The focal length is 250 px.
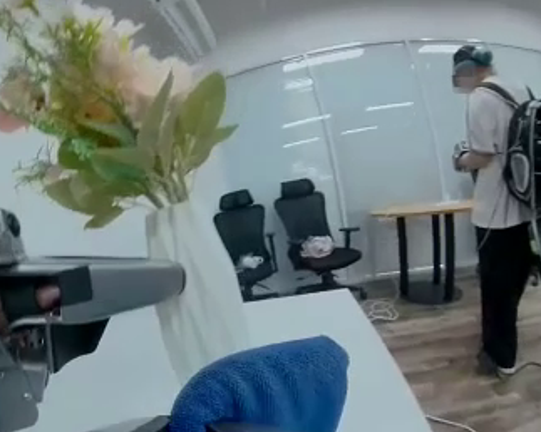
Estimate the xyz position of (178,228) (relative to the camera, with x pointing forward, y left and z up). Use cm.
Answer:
(15.7, 5.8, -0.6)

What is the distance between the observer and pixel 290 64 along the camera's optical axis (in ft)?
8.725

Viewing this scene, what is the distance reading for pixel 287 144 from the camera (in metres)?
2.714

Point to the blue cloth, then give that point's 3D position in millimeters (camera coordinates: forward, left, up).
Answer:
(255, 384), at (83, 3, -63)

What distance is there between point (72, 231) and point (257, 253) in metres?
1.781

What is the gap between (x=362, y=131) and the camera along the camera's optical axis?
2.689 meters

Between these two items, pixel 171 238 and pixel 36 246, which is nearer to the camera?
pixel 171 238

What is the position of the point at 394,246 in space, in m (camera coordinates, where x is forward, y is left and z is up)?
(2.763, -1.340, -0.278)

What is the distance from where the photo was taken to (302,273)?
2.623m

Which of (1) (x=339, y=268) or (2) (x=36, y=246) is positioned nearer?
(2) (x=36, y=246)

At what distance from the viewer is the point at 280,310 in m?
0.468

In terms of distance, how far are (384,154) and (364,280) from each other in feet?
4.255

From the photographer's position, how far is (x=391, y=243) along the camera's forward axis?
2.761 meters

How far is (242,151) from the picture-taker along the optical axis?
271.0cm

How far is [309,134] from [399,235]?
1.275 meters

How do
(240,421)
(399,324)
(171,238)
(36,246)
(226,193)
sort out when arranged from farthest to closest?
1. (226,193)
2. (399,324)
3. (36,246)
4. (171,238)
5. (240,421)

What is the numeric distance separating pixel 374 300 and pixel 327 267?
0.572 metres

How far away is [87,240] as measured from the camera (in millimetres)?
905
